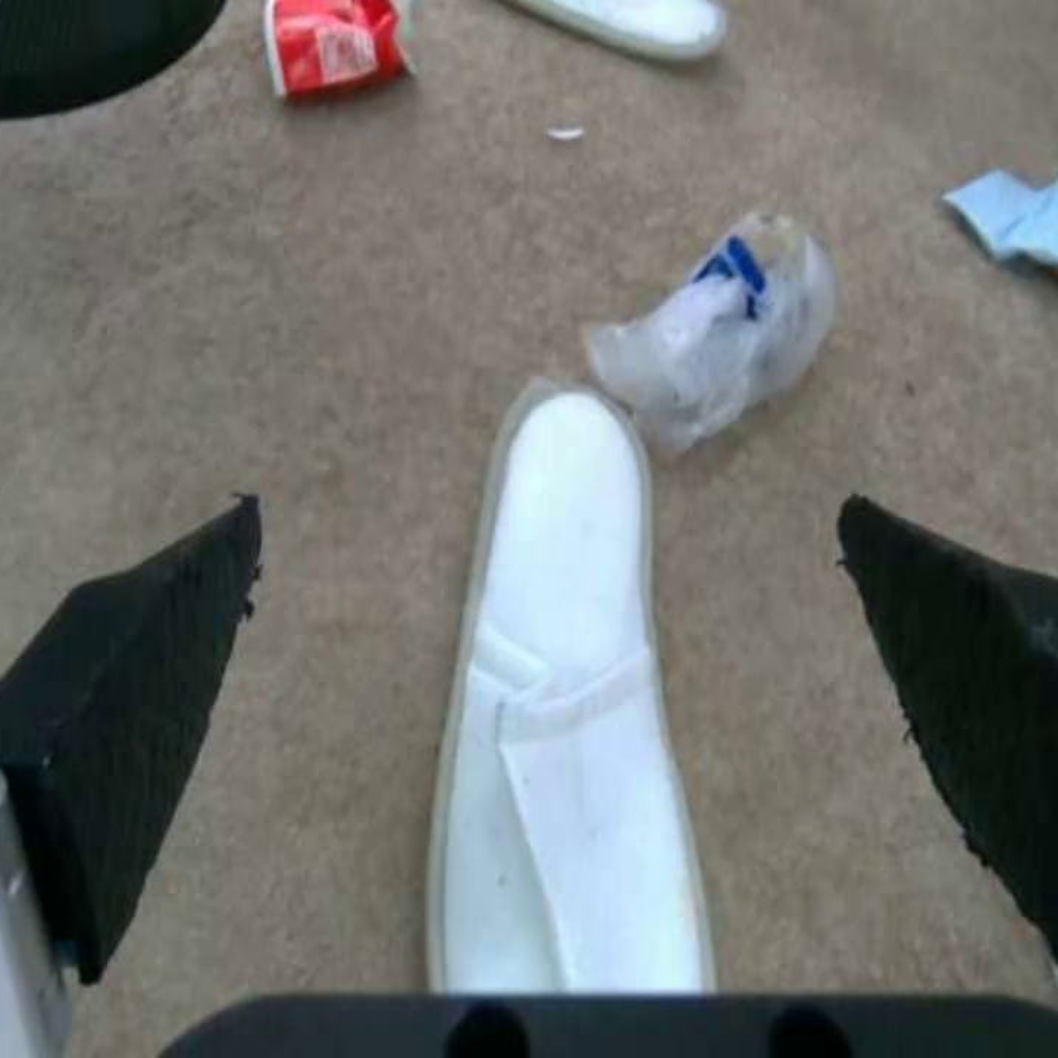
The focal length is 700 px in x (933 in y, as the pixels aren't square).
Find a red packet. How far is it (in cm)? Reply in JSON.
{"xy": [326, 46], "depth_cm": 46.9}
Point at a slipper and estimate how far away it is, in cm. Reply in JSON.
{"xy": [562, 869], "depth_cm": 26.9}
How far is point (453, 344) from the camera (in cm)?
41.8
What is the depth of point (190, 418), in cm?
37.1
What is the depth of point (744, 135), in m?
0.563
